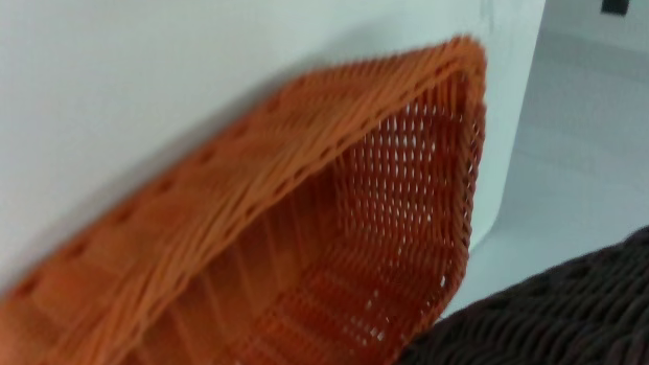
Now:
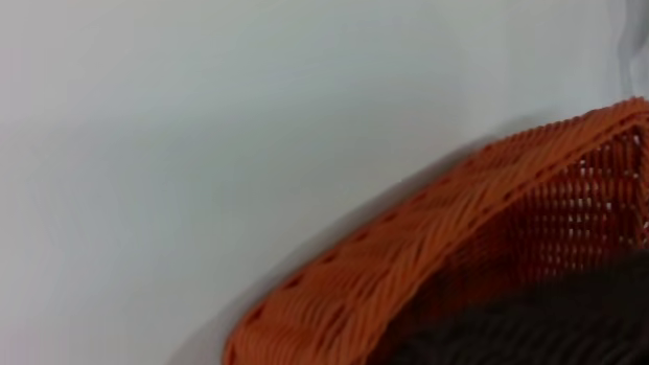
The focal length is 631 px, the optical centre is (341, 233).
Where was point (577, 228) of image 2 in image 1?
[402, 166]
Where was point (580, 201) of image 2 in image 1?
[405, 140]
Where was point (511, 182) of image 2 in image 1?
[286, 172]
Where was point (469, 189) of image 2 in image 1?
[237, 179]
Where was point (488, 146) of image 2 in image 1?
[302, 79]
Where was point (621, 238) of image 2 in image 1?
[445, 181]
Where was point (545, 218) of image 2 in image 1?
[370, 154]
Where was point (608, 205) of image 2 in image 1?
[433, 146]
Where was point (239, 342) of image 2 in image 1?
out of view
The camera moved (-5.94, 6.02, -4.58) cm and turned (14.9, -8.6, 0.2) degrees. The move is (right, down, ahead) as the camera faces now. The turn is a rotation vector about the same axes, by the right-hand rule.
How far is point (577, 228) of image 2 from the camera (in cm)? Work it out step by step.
Same point in image 1: (402, 166)
Lens distortion: small
Corrected for the turn = (402, 166) rotated by (-14.9, 8.6, -0.2) degrees = (501, 331)
Parallax in y = 331 − 228 = 103 px
Pixels from centre = 331 − 233 = 98 px
Depth = (focal length × move down − pixels from centre × move ahead) ÷ parallax = (631 × 6.02 − 98 × (-4.58)) ÷ 103 = (3798.62 − (-448.84)) ÷ 103 = 4247.46 ÷ 103 = 41.2 cm
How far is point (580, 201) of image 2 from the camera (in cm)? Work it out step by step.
Same point in image 1: (405, 140)
Lens distortion: small
Corrected for the turn = (405, 140) rotated by (-14.9, 8.6, -0.2) degrees = (503, 305)
Parallax in y = 305 − 201 = 104 px
Pixels from centre = 305 − 233 = 72 px
Depth = (focal length × move down − pixels from centre × move ahead) ÷ parallax = (631 × 6.02 − 72 × (-4.58)) ÷ 104 = (3798.62 − (-329.76)) ÷ 104 = 4128.38 ÷ 104 = 39.7 cm
